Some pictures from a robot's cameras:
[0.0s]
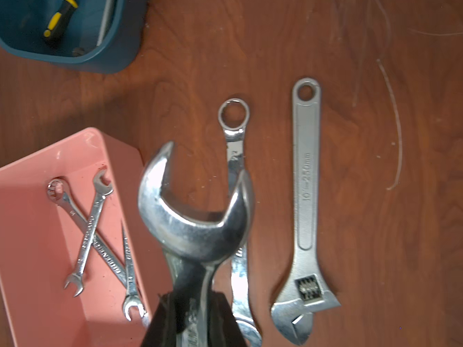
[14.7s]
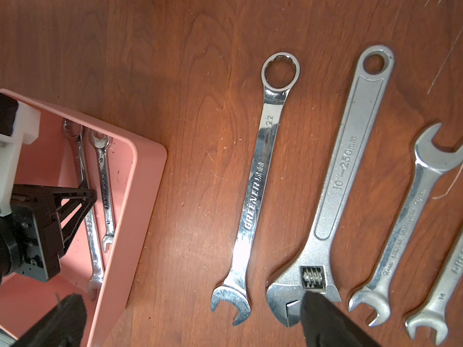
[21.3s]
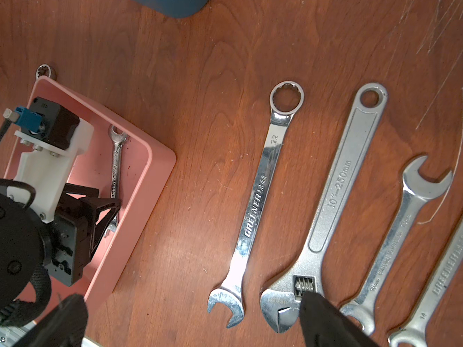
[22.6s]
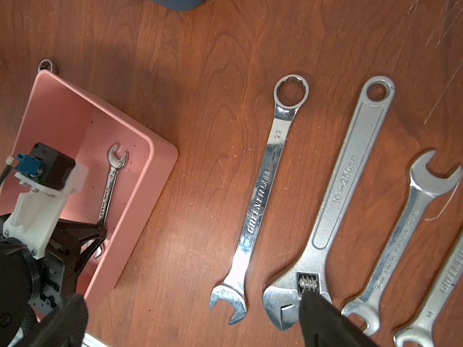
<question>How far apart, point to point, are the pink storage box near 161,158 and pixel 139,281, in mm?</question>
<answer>The actual distance between the pink storage box near 161,158 and pixel 139,281 is close to 171 mm.</answer>
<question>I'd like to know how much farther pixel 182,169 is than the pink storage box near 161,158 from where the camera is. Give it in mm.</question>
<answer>From the viewpoint, pixel 182,169 is farther than the pink storage box near 161,158 by approximately 48 mm.</answer>
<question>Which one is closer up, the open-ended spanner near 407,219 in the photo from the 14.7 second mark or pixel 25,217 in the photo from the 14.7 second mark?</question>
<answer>In the comparison between the open-ended spanner near 407,219 in the photo from the 14.7 second mark and pixel 25,217 in the photo from the 14.7 second mark, the closer to the camera is pixel 25,217 in the photo from the 14.7 second mark.</answer>
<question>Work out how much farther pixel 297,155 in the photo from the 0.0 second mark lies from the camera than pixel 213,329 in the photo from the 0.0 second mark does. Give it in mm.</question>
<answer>Pixel 297,155 in the photo from the 0.0 second mark is more remote from the camera than pixel 213,329 in the photo from the 0.0 second mark by 176 mm.</answer>
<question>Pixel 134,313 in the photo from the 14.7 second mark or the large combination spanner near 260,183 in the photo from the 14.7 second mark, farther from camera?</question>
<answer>Out of pixel 134,313 in the photo from the 14.7 second mark and the large combination spanner near 260,183 in the photo from the 14.7 second mark, the one further from the camera is pixel 134,313 in the photo from the 14.7 second mark.</answer>
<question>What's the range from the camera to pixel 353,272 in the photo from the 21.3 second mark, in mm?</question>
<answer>As far as I can tell, pixel 353,272 in the photo from the 21.3 second mark is 250 mm from the camera.</answer>
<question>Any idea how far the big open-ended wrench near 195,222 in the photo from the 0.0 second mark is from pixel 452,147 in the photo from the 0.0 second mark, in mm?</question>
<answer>As the crow flies, the big open-ended wrench near 195,222 in the photo from the 0.0 second mark to pixel 452,147 in the photo from the 0.0 second mark is 272 mm.</answer>
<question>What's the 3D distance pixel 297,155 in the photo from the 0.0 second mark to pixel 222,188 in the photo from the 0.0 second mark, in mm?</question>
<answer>Straight-line distance, pixel 297,155 in the photo from the 0.0 second mark to pixel 222,188 in the photo from the 0.0 second mark: 83 mm.</answer>
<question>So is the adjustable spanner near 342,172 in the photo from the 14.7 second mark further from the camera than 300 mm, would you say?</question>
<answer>nope</answer>
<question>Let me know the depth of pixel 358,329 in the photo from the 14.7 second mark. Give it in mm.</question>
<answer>As far as I can tell, pixel 358,329 in the photo from the 14.7 second mark is 83 mm from the camera.</answer>
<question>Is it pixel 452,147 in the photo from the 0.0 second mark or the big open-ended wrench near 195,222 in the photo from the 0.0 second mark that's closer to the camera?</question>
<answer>Comparing pixel 452,147 in the photo from the 0.0 second mark and the big open-ended wrench near 195,222 in the photo from the 0.0 second mark, the smaller distance from the camera belongs to the big open-ended wrench near 195,222 in the photo from the 0.0 second mark.</answer>
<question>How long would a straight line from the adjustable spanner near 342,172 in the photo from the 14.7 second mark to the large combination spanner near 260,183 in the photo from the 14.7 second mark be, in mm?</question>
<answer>The estimated distance from the large combination spanner near 260,183 in the photo from the 14.7 second mark to the adjustable spanner near 342,172 in the photo from the 14.7 second mark is 69 mm.</answer>
